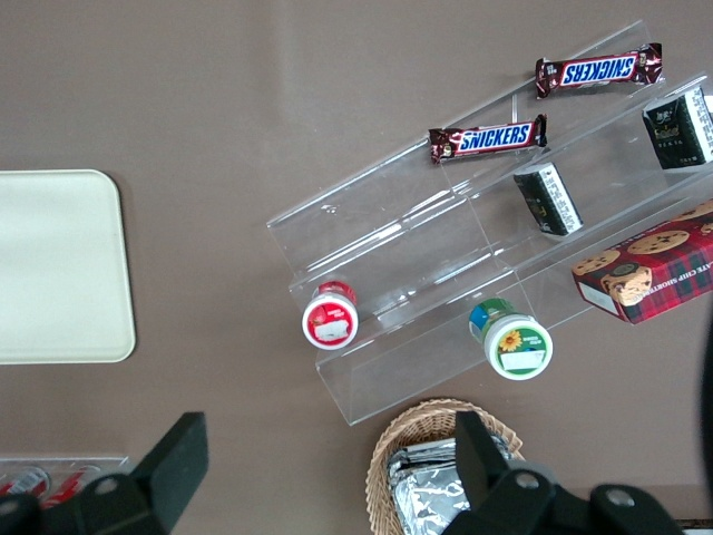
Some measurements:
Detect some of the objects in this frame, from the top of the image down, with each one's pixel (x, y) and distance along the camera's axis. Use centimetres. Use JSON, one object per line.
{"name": "chocolate candy bar", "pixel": [447, 143], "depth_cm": 50.9}
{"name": "chocolate candy bar", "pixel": [548, 200], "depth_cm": 44.1}
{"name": "clear plastic bin", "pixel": [391, 230], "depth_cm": 56.3}
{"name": "clear acrylic organizer", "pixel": [419, 243], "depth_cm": 56.9}
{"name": "white round container", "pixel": [330, 321], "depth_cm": 40.9}
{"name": "white round container", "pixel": [516, 346], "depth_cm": 36.0}
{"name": "woven wicker basket", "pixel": [431, 420], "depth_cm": 60.6}
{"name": "silver foil package", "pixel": [426, 486], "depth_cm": 53.1}

